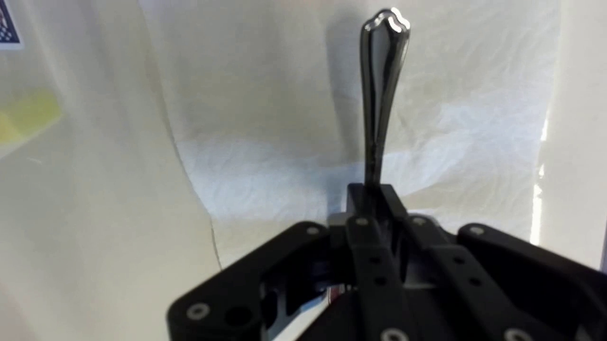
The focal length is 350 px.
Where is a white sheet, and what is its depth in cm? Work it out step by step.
Position in the image: (258, 57)
Edge pixels: (173, 132), (540, 132)
Apparent span = 540 - 173 = 367 px
Actual span ≈ 18.1 cm
Depth = focal length · actual span / apparent span = 350 · 18.1 / 367 = 17.3 cm
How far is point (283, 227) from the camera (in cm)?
19.6
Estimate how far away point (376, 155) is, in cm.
15.7
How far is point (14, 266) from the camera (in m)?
0.220
